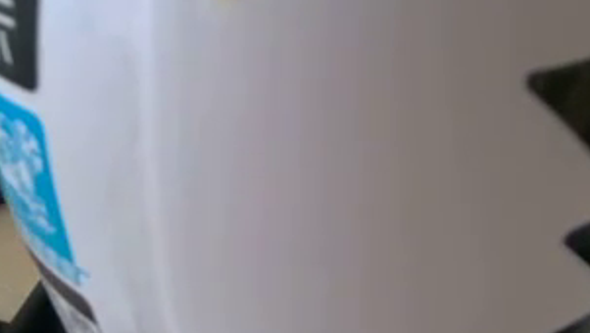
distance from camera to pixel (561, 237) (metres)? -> 0.054 m
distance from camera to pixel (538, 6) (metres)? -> 0.046 m
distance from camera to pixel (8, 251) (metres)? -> 0.526 m
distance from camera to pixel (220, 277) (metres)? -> 0.054 m
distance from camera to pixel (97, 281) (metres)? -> 0.059 m
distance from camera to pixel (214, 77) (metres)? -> 0.047 m
